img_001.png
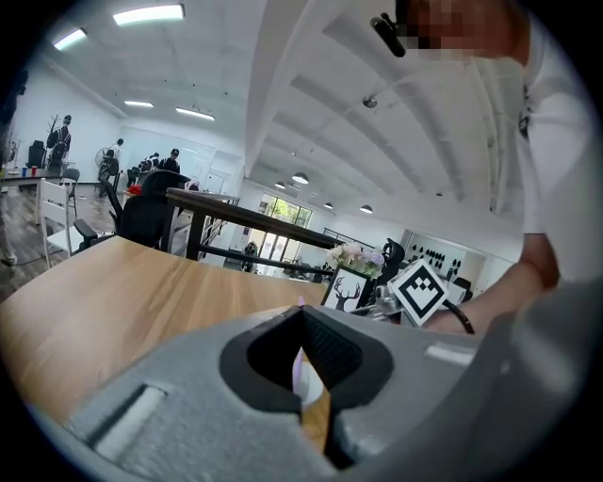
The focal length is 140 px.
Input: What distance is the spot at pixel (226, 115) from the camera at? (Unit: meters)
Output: 3.33 metres.
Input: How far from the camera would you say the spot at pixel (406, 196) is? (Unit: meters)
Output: 5.31 metres.
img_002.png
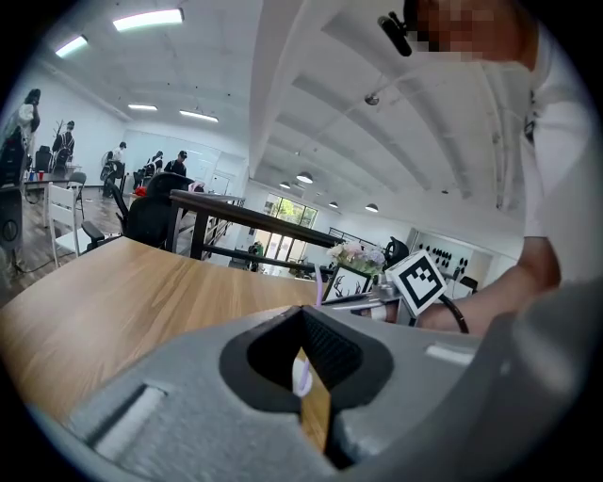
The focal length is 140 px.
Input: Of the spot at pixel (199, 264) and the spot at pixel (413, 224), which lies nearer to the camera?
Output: The spot at pixel (199, 264).
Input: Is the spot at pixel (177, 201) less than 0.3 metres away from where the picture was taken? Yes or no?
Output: No.
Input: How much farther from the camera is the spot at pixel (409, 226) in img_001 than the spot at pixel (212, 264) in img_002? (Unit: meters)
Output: 4.65 metres.
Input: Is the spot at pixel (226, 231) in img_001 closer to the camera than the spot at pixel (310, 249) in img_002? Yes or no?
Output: Yes.
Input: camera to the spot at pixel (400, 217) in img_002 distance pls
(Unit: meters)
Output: 5.52 metres.
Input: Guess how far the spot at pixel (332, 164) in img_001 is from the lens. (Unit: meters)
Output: 5.18 metres.
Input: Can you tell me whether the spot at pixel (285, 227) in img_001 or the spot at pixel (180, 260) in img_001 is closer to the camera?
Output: The spot at pixel (180, 260) in img_001.
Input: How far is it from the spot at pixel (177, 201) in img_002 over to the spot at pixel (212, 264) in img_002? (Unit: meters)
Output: 0.34 metres.
